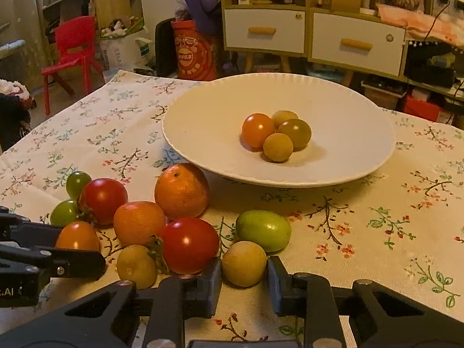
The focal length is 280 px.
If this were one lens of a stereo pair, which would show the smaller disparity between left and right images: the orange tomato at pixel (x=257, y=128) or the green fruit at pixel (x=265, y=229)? The orange tomato.
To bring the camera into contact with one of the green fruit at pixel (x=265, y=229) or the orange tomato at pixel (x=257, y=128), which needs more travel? The orange tomato.
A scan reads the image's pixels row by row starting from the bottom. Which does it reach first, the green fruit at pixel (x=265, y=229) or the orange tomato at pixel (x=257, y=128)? The green fruit.
